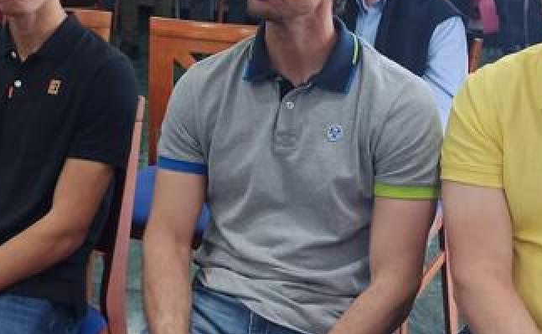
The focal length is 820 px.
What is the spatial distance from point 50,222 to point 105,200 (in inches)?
4.8

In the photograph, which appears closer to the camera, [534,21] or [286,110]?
[286,110]

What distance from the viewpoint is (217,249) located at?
4.77 ft

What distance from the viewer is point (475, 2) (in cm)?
447

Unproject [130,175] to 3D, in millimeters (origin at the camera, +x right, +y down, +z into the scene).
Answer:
(-260, 15, 1516)

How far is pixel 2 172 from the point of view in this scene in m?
1.55

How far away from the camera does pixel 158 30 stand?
2131mm

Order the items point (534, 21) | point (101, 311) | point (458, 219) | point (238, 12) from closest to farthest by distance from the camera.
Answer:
point (458, 219)
point (101, 311)
point (534, 21)
point (238, 12)

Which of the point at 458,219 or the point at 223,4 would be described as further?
the point at 223,4

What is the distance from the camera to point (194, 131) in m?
1.43

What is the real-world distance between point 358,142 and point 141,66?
3728mm

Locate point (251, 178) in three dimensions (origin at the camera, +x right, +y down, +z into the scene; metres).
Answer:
(-0.03, 0.02, 1.38)

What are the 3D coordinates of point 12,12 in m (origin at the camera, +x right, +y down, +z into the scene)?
(-0.50, -0.30, 1.58)

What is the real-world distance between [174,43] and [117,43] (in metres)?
3.53

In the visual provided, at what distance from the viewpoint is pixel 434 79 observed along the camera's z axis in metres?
1.87

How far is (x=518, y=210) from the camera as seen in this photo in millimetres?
1256

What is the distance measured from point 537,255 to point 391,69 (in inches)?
15.3

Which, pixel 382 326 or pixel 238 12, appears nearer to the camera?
pixel 382 326

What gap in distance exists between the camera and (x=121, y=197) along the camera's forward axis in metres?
1.54

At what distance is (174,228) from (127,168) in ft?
0.54

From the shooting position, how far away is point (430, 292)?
243cm

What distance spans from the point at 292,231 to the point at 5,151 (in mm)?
584

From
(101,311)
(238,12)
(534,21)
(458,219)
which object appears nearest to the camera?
(458,219)
